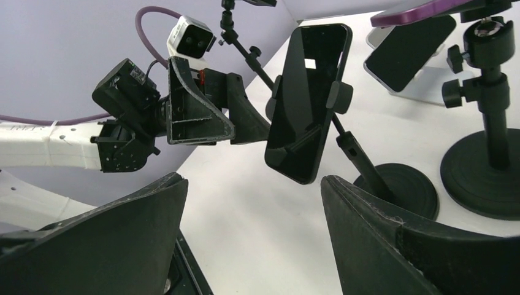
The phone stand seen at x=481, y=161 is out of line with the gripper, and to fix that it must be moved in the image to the left.
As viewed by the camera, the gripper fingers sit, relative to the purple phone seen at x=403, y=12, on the left.
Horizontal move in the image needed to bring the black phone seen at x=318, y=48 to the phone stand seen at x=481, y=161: right.
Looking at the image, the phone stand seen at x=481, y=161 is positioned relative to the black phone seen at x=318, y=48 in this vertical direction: down.
